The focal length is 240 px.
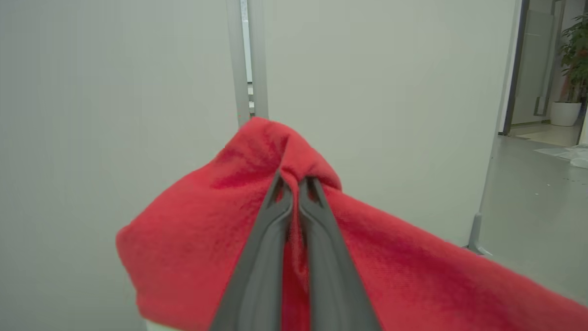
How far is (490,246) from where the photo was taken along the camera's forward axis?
4.067 ft

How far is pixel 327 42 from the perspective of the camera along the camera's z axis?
63.1 cm

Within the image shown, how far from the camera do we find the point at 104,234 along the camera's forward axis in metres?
0.567

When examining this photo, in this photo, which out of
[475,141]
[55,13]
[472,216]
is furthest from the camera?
[472,216]

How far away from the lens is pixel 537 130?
389.5 cm

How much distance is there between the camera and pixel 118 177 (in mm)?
544

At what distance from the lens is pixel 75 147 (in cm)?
49.7

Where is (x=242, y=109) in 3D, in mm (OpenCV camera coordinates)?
(-131, -141, 602)

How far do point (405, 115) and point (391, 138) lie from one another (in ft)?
0.285

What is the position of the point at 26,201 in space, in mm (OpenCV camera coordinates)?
(-591, 80, 488)

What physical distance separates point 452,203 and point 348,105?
26.35 inches

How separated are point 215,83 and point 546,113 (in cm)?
570.9

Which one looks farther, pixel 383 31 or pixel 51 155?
pixel 383 31

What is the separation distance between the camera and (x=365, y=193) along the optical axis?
2.685 ft

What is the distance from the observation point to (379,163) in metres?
0.805

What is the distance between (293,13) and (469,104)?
2.420ft

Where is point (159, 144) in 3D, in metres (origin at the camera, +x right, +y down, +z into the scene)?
(-0.318, -0.051, 0.556)

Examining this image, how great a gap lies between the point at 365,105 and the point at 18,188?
2.889ft

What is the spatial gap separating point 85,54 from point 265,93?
1.270 feet

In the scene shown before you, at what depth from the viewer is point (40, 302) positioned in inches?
21.71

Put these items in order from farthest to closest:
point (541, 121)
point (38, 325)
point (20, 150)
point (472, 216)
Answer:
1. point (541, 121)
2. point (472, 216)
3. point (38, 325)
4. point (20, 150)

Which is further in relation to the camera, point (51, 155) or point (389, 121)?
point (389, 121)

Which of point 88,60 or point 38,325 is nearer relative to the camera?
point 88,60
